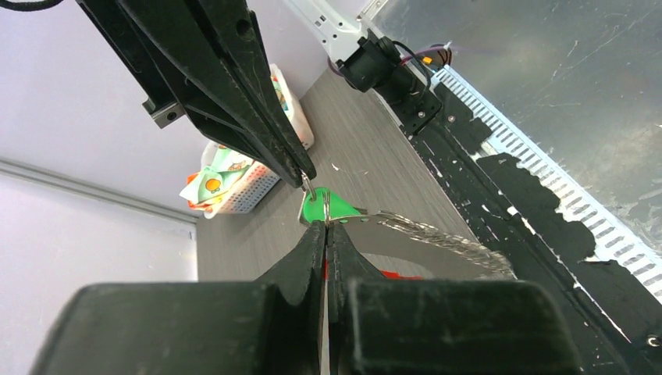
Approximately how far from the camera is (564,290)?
358mm

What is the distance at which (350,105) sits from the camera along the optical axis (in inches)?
28.70

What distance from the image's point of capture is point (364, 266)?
0.314 ft

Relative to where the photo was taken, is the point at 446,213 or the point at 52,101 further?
the point at 52,101

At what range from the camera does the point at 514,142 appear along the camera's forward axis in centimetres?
44.6

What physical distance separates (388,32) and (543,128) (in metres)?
0.412

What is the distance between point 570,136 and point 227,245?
0.783 meters

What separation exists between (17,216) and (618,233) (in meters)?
1.104

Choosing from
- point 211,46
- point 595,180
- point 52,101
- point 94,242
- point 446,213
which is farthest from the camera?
point 94,242

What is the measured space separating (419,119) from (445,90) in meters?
0.062

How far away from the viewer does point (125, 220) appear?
953mm

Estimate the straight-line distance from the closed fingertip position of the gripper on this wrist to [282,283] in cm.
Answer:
6.7

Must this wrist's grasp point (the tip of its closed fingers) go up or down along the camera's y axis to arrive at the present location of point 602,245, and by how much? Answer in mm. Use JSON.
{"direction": "down", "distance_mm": 40}

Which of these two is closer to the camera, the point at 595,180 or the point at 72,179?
the point at 595,180

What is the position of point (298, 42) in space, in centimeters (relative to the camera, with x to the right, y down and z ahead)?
(-7.8, -35.7, 81.6)

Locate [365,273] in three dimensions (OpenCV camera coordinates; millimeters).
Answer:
(9, 22, 90)

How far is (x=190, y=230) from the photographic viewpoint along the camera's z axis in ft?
3.582

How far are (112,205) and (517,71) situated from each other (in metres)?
1.035

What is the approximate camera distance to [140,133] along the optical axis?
0.865 metres

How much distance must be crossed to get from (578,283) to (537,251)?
49 mm

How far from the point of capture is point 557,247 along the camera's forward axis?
1.222ft

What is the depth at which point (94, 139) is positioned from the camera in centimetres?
84.2

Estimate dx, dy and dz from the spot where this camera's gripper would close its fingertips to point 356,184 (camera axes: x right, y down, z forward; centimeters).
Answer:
(5.0, -2.7, 48.5)

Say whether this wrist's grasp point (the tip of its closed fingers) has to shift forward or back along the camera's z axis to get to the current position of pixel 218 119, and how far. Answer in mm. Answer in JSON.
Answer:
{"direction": "forward", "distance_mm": 33}

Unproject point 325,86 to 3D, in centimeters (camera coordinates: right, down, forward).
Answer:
(-1.2, -25.2, 82.3)

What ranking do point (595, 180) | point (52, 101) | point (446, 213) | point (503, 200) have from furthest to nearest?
point (52, 101)
point (446, 213)
point (503, 200)
point (595, 180)

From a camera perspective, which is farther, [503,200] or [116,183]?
[116,183]
